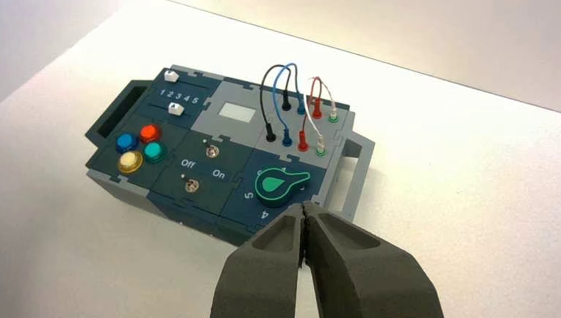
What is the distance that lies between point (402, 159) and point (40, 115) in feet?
2.20

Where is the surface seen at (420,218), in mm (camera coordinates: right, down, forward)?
(192, 81, 423)

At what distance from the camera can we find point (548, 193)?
1.401 ft

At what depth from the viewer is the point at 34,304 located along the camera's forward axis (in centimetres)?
41.1

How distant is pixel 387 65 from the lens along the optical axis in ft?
1.94

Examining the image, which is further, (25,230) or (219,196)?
(25,230)

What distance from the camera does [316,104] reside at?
1.381 feet

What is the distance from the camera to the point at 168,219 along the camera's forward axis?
45.9cm

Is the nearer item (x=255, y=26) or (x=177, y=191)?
(x=177, y=191)

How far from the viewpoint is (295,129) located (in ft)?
1.38

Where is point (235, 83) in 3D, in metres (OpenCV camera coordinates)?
(-0.067, -0.114, 0.472)

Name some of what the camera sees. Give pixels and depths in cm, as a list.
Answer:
- box (173, 148): 41.9 cm

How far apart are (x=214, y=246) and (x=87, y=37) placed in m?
0.62

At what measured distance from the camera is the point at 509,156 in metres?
0.46

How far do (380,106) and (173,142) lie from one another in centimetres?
34.3

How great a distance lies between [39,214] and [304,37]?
565 millimetres

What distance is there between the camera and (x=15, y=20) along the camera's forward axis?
0.61m

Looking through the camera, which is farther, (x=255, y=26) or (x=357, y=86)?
(x=255, y=26)
